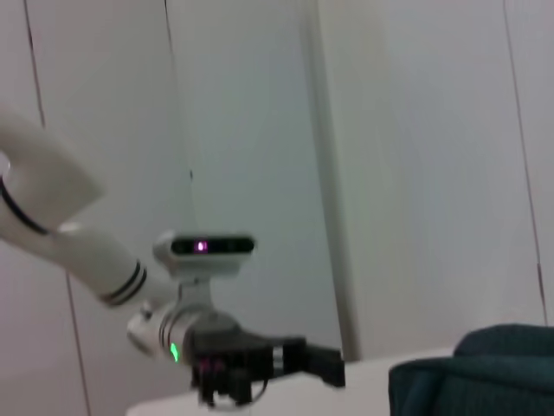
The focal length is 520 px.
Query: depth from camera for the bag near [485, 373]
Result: That's 27.7 cm.
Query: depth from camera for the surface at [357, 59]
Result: That's 106.7 cm.
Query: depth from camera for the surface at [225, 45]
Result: That's 122.5 cm.
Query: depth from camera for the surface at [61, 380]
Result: That's 125.9 cm.
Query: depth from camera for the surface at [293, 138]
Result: That's 124.7 cm.
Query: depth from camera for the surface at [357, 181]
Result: That's 115.6 cm.
